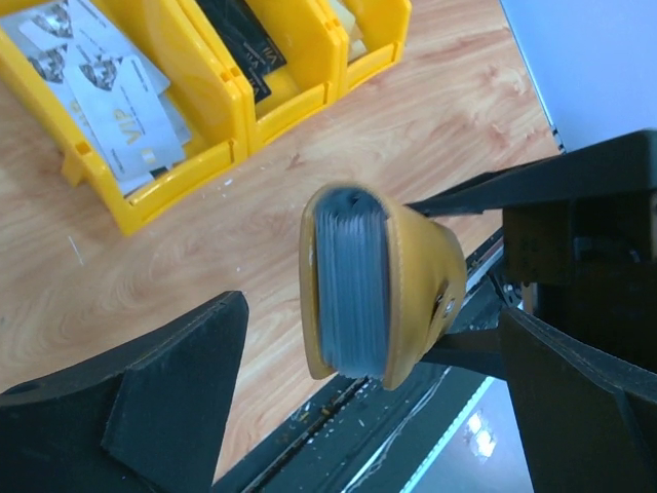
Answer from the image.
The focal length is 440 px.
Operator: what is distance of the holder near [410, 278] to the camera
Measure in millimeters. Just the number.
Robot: 143
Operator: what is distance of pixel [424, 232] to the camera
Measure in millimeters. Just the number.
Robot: 160
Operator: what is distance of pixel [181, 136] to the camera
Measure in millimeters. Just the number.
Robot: 379
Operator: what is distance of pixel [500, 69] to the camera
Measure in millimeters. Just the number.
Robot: 681
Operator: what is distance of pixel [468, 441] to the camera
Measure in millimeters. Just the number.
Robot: 520
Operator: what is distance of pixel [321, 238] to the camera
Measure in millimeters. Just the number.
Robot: 151
